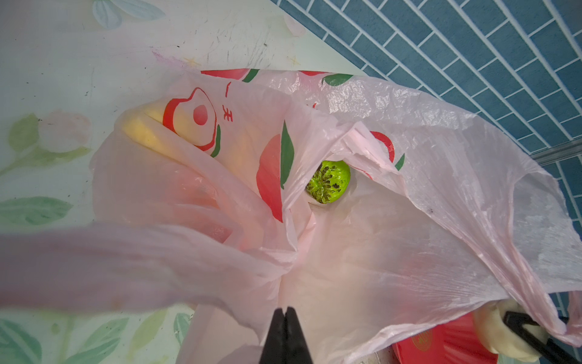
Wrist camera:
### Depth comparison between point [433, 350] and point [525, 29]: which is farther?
point [525, 29]

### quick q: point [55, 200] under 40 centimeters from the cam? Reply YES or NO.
YES

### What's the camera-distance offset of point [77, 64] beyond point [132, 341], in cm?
4.5

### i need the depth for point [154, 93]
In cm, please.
26.4

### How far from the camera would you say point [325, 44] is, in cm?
47.0

